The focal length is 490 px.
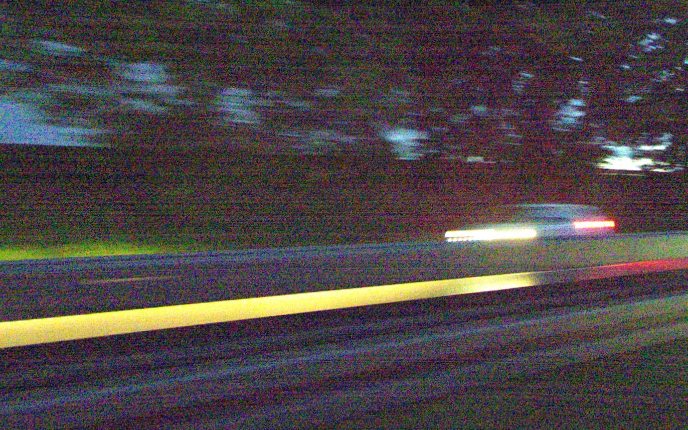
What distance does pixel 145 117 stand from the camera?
15.6m

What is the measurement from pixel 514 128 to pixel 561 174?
10.2 ft

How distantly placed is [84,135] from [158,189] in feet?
8.30

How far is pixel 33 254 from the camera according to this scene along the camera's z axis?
521 inches

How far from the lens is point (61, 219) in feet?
47.3

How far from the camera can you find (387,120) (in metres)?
19.7

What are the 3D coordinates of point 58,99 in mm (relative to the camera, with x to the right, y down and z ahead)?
(-8283, -3267, 15082)

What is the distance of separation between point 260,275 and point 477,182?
588 inches

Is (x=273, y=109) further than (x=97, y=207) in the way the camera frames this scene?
Yes

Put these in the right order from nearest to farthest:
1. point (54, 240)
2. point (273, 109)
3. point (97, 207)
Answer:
point (54, 240) < point (97, 207) < point (273, 109)

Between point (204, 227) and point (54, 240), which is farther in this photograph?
point (204, 227)

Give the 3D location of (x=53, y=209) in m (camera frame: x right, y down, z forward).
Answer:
(-8.06, -0.18, 14.61)

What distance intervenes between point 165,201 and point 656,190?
89.8ft

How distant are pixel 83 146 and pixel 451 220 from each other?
13.0 m

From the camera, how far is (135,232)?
14.7 metres

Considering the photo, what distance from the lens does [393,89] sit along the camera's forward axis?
15.9 m

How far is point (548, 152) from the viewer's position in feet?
74.7

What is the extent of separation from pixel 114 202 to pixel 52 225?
1.81m

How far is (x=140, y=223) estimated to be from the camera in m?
15.2

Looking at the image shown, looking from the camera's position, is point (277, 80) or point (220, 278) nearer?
point (220, 278)

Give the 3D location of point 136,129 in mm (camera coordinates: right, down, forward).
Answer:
(-6188, -2482, 15350)

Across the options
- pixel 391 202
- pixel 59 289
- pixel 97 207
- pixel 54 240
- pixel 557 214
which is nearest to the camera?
pixel 59 289

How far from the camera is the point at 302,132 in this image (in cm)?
1812
